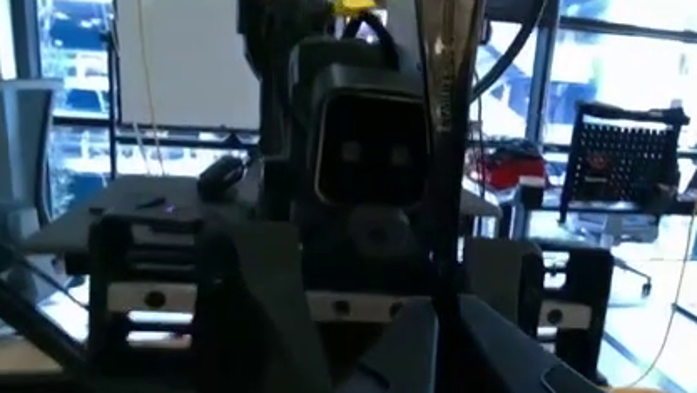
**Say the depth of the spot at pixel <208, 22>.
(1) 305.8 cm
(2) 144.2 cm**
1

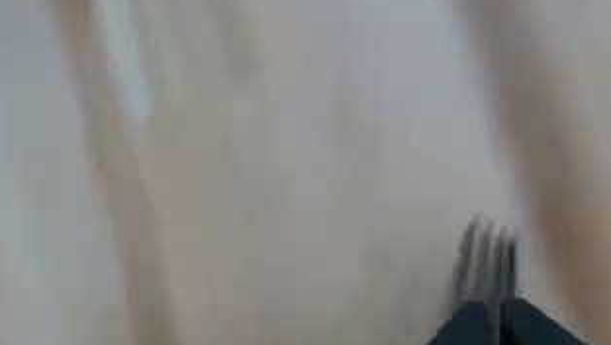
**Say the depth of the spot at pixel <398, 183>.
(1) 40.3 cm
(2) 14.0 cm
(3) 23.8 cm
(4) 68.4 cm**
2

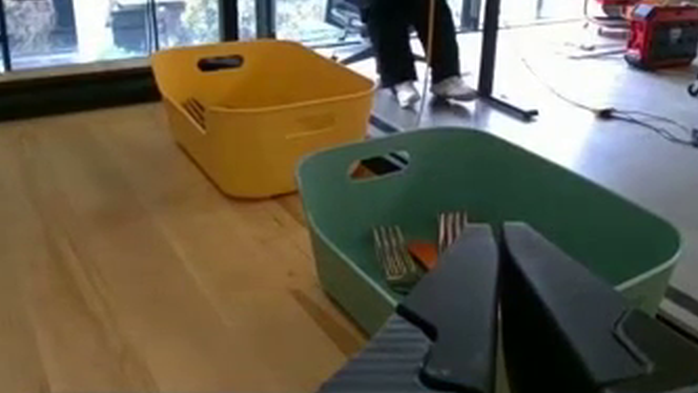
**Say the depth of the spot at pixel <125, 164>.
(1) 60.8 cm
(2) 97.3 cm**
1

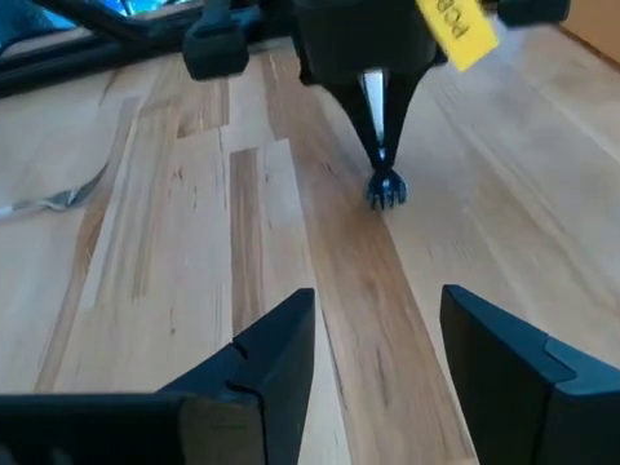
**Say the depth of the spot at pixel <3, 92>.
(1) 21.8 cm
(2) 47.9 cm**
2

